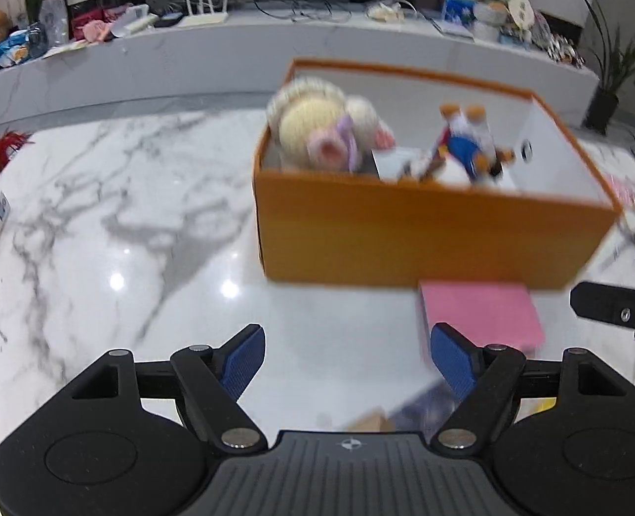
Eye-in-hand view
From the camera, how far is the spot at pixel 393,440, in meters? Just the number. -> 0.061
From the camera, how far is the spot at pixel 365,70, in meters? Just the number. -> 0.363
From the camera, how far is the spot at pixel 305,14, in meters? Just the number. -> 1.254
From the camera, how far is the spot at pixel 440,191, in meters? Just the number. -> 0.225
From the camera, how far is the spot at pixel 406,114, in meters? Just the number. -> 0.401
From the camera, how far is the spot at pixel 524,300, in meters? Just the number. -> 0.283
